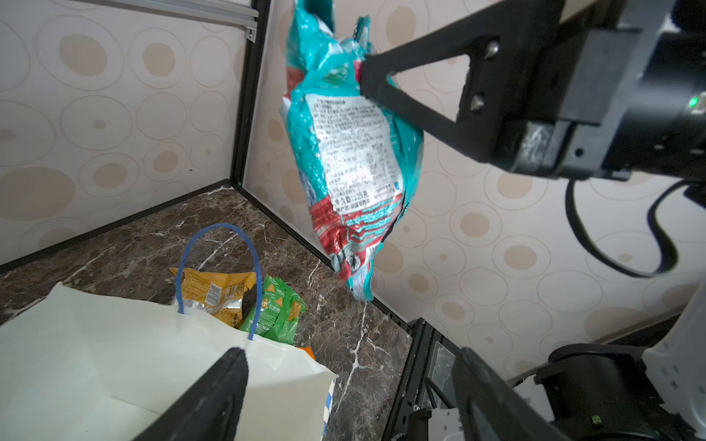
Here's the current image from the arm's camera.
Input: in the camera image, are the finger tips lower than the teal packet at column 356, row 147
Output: yes
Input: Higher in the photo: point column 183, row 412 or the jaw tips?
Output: the jaw tips
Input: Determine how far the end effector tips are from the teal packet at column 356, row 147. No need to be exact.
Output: 4 in
